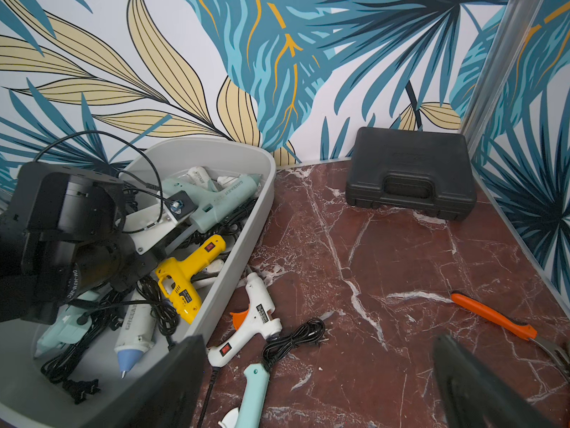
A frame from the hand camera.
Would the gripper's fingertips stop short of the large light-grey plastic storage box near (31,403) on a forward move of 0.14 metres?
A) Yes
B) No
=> B
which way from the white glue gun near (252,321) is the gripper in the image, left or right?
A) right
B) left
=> A
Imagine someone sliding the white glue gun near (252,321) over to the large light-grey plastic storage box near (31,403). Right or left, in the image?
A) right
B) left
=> B
